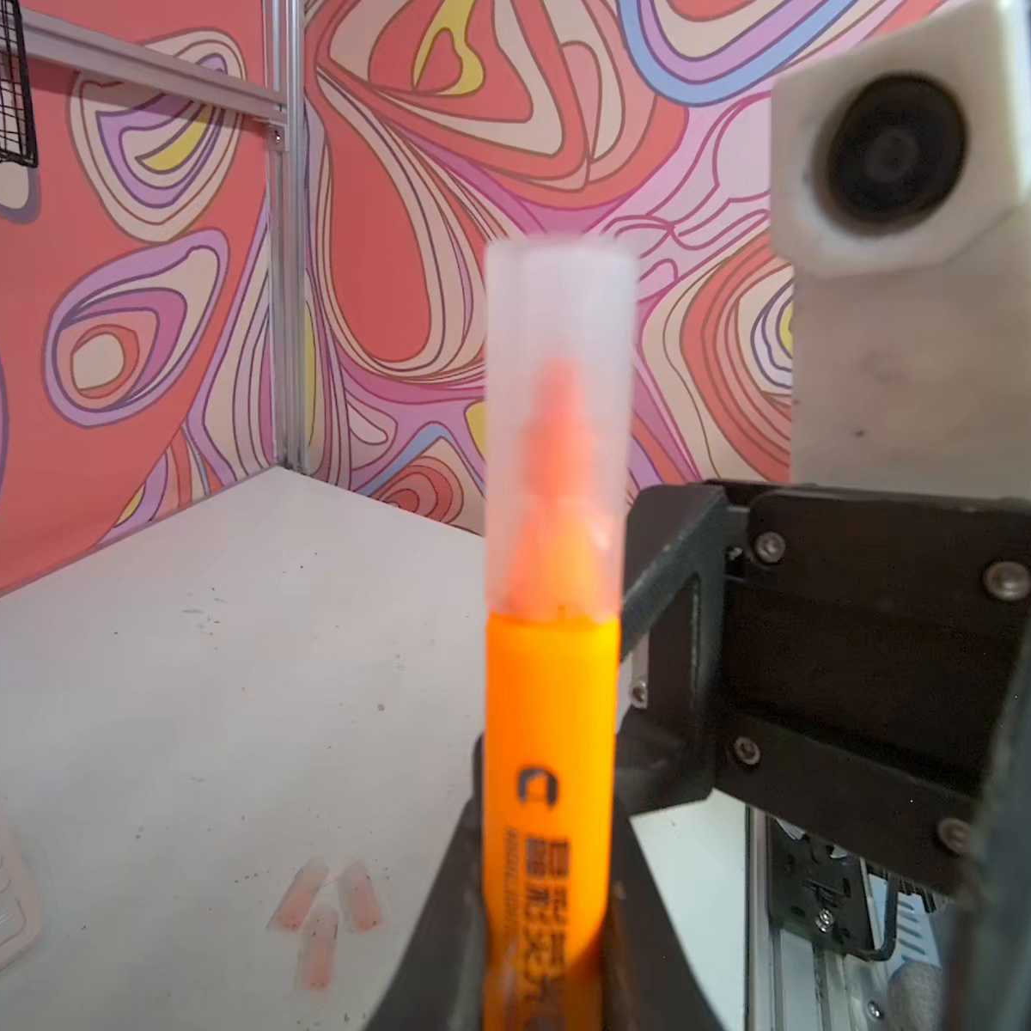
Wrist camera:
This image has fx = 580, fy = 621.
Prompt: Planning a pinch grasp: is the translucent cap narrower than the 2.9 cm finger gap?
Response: Yes

